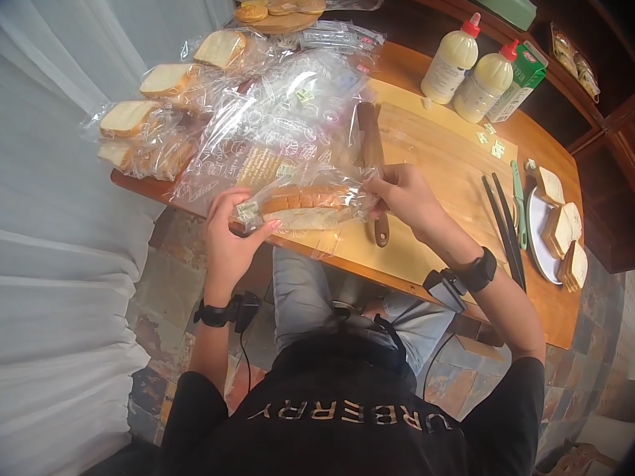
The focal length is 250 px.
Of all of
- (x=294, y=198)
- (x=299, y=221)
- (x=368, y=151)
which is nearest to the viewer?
(x=294, y=198)

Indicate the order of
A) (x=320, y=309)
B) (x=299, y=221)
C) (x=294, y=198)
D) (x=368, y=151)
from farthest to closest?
(x=320, y=309), (x=368, y=151), (x=299, y=221), (x=294, y=198)

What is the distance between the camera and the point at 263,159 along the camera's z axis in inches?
16.06

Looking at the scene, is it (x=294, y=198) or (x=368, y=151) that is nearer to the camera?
(x=294, y=198)

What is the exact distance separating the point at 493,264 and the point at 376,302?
2.553 ft

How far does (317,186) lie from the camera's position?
318 mm

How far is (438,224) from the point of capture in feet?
0.858

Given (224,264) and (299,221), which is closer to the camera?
(224,264)

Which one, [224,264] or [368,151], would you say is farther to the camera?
[368,151]

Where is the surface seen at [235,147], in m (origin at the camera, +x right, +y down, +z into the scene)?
(-0.141, -0.160, 0.409)

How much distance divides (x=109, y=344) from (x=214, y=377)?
3.575 ft

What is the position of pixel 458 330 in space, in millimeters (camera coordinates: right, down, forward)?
(572, 359, 854)

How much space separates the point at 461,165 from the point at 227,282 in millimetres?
448

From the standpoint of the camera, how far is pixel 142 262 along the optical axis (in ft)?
3.540

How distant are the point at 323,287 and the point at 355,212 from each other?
0.344 meters

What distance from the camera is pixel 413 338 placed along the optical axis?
565mm

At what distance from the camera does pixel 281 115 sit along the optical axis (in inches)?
16.57

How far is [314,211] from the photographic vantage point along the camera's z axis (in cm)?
32.8

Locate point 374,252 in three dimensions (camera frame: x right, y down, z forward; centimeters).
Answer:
(8.9, 2.3, 38.8)

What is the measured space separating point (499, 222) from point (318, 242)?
33.4cm

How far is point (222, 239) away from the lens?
31.4cm

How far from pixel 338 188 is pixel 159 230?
1.165 meters

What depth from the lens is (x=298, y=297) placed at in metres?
0.564
